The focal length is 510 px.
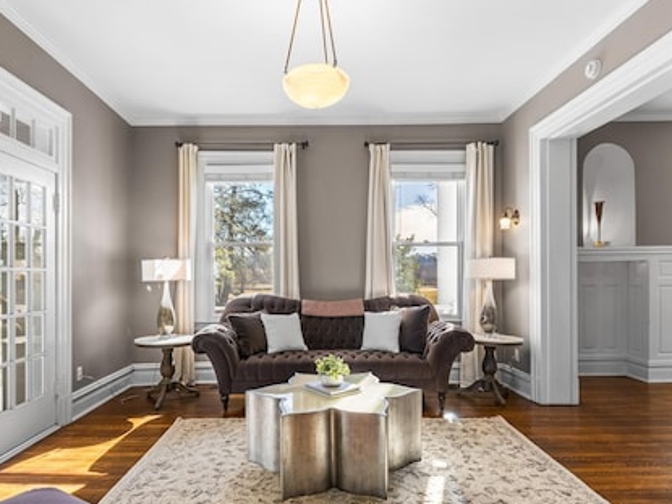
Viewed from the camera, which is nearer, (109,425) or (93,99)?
(109,425)

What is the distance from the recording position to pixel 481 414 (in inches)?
173

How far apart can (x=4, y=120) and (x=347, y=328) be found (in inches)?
132

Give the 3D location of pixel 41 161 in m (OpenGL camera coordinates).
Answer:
(-2.23, 0.68, -3.81)

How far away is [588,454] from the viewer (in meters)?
3.39

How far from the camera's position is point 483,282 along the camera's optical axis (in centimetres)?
554

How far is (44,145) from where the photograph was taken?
3.95 metres

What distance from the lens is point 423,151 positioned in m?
5.79

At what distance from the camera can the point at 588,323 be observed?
237 inches

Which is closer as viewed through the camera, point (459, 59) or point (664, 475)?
point (664, 475)

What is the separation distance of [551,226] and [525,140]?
963mm

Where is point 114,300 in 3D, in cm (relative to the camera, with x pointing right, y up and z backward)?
(-228, -50, -513)

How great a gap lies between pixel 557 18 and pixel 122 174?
4263 millimetres

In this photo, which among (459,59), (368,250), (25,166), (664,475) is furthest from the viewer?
(368,250)

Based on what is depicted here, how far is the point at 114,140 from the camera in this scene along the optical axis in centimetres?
521

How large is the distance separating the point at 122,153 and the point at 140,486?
3753 millimetres

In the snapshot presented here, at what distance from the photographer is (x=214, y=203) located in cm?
579

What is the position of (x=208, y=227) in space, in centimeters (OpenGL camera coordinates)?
(-145, 27, -574)

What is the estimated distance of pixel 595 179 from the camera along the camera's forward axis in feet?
20.4

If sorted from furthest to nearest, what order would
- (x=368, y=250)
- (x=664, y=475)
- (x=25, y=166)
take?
(x=368, y=250), (x=25, y=166), (x=664, y=475)

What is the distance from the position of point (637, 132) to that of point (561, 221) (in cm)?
208

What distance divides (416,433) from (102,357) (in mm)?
3238

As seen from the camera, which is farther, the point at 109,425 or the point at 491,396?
the point at 491,396
